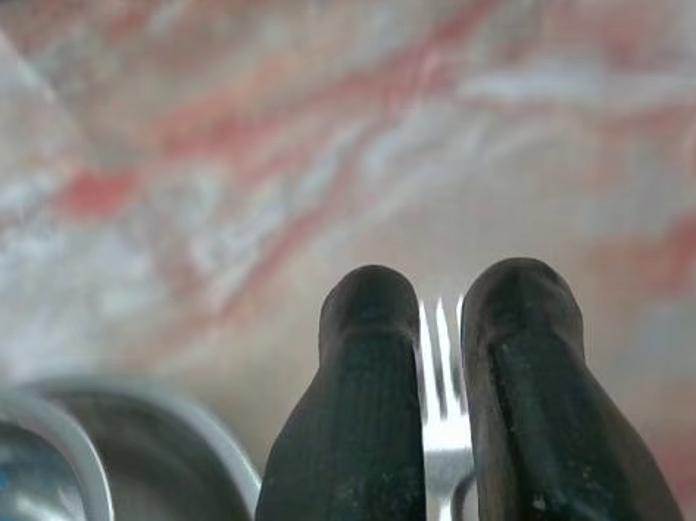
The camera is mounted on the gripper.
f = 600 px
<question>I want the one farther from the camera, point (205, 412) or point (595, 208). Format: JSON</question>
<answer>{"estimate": "point (595, 208)"}</answer>
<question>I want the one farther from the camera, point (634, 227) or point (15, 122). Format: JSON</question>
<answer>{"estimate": "point (15, 122)"}</answer>
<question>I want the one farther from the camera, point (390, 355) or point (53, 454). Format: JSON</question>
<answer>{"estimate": "point (53, 454)"}</answer>
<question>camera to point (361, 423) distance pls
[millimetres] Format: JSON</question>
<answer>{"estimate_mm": 63}</answer>
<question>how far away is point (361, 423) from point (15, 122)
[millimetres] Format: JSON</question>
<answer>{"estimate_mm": 472}</answer>
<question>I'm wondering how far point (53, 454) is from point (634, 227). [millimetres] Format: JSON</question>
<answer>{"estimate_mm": 187}</answer>
